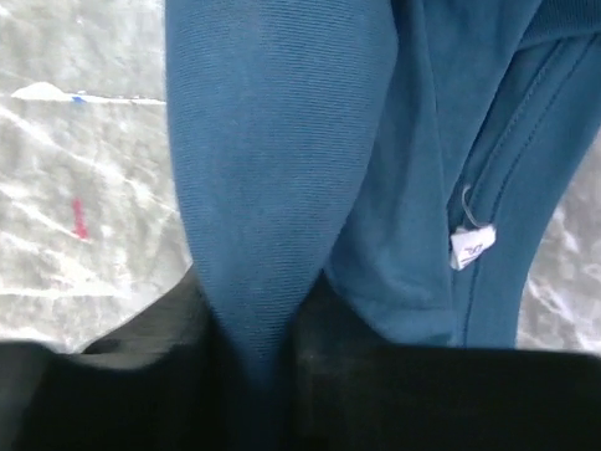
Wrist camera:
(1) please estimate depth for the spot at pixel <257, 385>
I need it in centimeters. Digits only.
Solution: 10.4
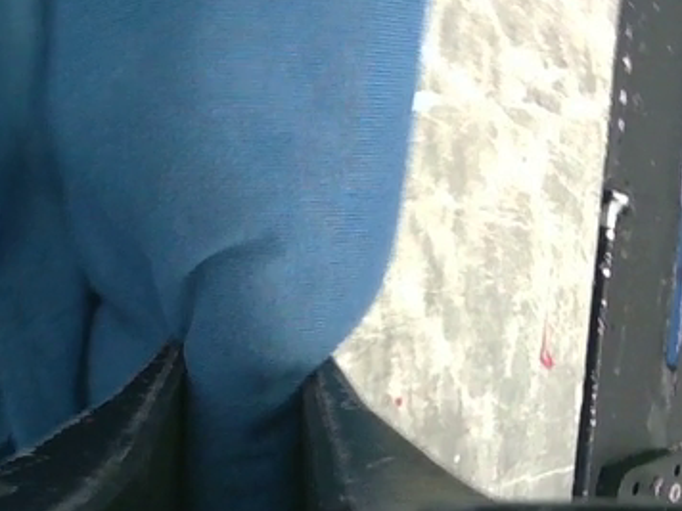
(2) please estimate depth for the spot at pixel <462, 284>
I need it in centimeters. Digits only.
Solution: 26.2
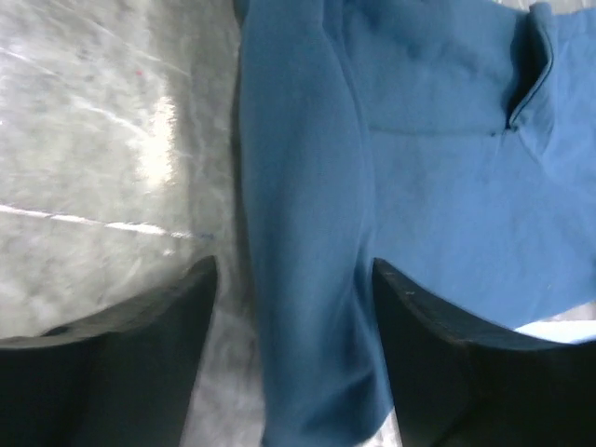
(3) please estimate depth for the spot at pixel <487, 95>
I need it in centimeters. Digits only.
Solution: 24.3
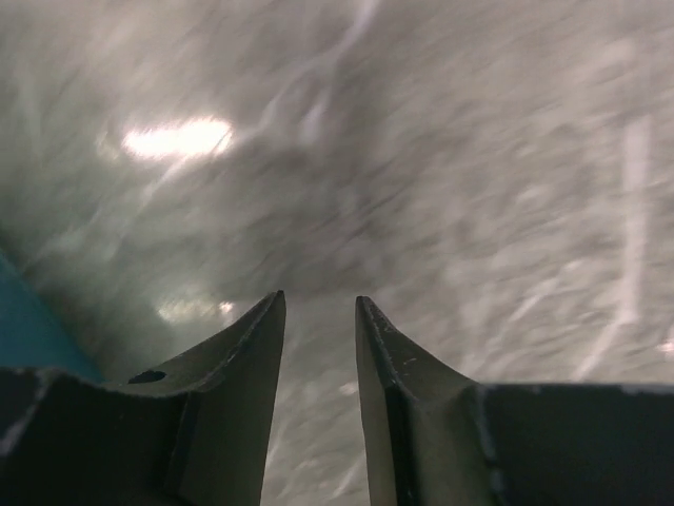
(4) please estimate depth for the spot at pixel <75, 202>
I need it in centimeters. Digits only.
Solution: 14.4
